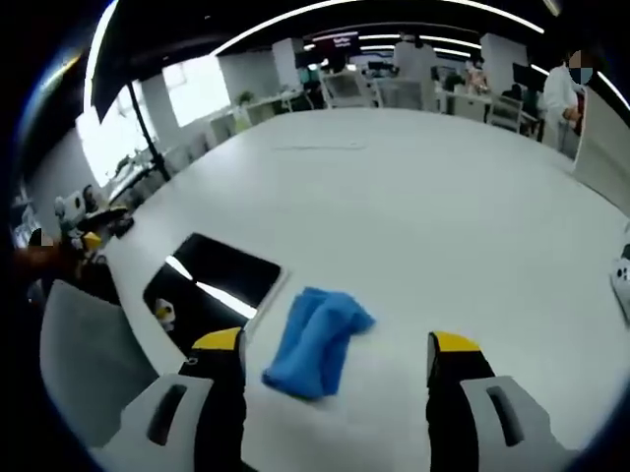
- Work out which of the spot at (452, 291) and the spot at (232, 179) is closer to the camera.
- the spot at (452, 291)
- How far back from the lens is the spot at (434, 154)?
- about 41.2 centimeters
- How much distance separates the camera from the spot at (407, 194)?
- about 31.5 centimeters
